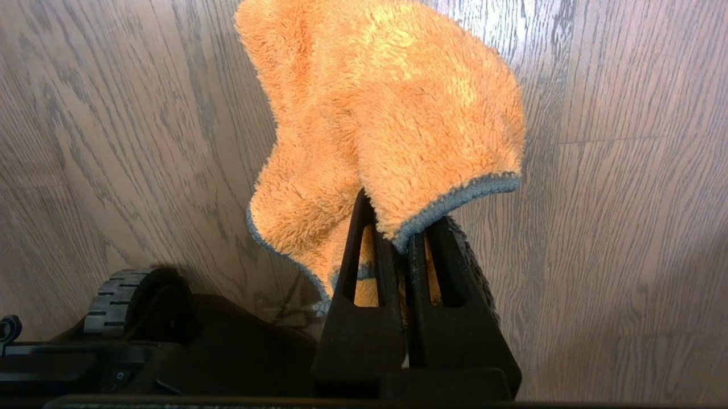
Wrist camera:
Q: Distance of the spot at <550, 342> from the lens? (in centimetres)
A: I'd estimate 54.5 centimetres.
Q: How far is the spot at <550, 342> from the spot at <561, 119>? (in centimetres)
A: Approximately 33.5 centimetres.
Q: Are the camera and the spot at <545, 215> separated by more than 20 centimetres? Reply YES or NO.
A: YES
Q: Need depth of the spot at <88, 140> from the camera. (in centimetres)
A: Around 46.6 centimetres.
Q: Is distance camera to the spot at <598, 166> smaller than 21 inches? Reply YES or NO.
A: YES
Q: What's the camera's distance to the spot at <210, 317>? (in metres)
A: Depth: 0.561 metres.
